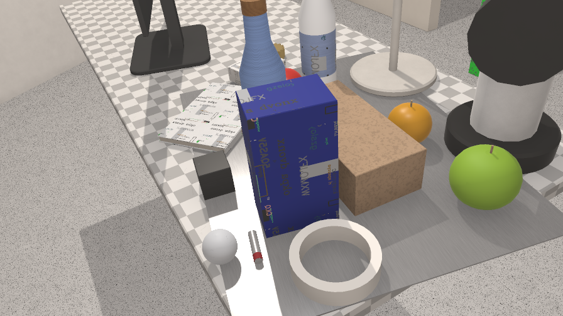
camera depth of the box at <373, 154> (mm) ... 523
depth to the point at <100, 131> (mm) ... 2183
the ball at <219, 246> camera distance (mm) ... 472
